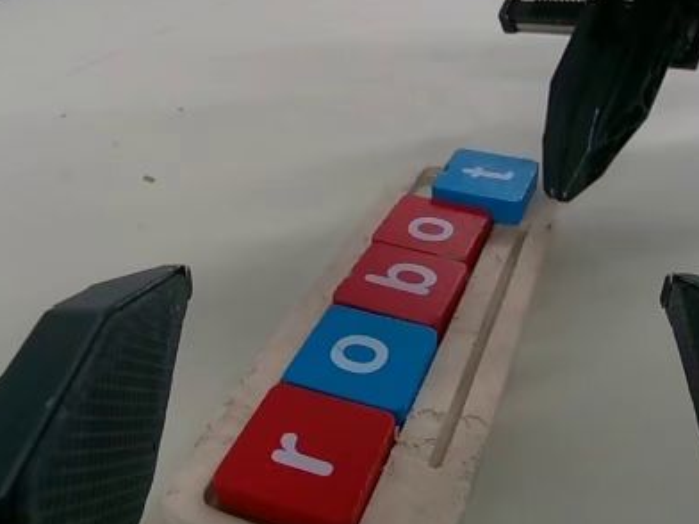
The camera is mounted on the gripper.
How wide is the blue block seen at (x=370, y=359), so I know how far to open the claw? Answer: 3.0 cm
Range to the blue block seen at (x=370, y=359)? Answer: 16.5 cm
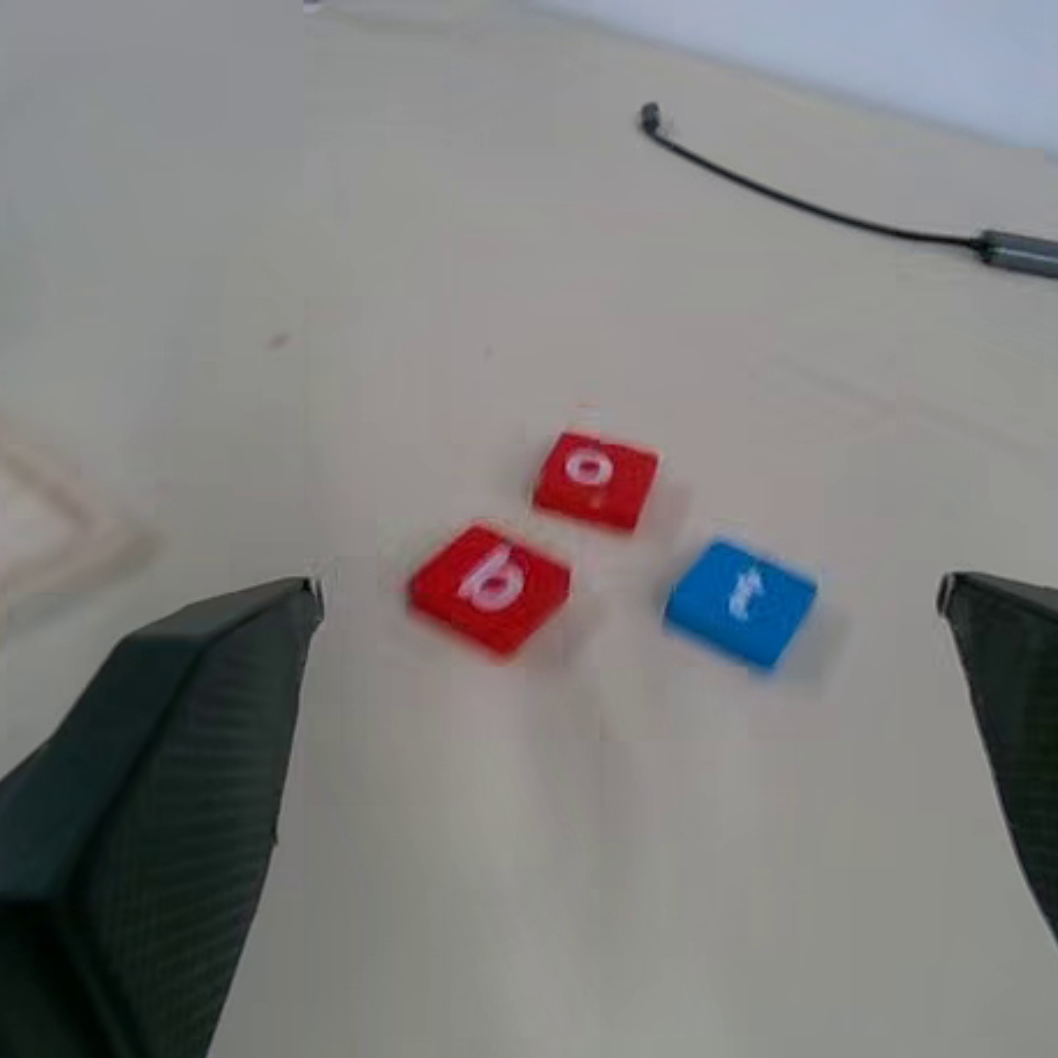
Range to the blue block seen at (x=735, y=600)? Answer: 24.7 cm
